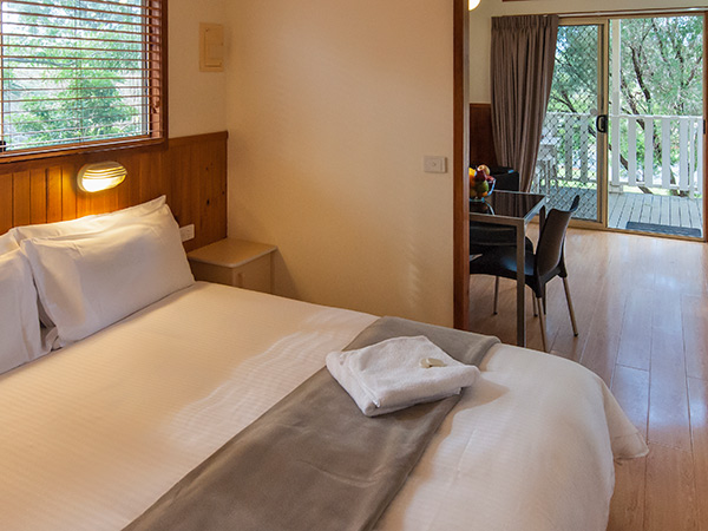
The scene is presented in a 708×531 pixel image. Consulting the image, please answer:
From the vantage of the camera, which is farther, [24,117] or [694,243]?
[694,243]

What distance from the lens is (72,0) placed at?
113 inches

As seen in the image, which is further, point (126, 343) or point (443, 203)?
point (443, 203)

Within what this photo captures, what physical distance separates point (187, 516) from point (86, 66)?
7.38ft

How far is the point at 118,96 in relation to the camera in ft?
10.3

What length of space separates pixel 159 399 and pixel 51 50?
1645mm

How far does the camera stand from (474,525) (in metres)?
1.42

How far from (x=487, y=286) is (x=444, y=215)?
184 centimetres

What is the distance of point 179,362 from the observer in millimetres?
2323

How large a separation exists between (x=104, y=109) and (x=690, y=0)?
16.9 feet

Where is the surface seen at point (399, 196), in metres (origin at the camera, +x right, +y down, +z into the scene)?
(0.24, -0.36, 3.40)

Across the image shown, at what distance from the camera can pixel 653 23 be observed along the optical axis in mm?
6716

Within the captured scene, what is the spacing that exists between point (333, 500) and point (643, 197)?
23.6 ft

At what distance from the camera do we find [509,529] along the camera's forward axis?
1.41 meters

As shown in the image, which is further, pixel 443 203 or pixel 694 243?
pixel 694 243

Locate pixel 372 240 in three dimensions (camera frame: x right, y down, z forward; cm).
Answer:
(10, -14, 354)

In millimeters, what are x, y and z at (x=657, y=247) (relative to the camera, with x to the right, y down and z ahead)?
(2830, -170, 6049)

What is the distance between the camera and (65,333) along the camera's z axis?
249 cm

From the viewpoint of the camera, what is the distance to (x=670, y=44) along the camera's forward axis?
6.74 metres

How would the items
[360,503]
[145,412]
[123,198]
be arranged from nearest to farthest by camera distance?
[360,503], [145,412], [123,198]

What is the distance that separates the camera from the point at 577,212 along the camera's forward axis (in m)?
6.80

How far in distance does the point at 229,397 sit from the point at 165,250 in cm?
116

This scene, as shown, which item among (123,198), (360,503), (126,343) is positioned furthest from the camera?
(123,198)
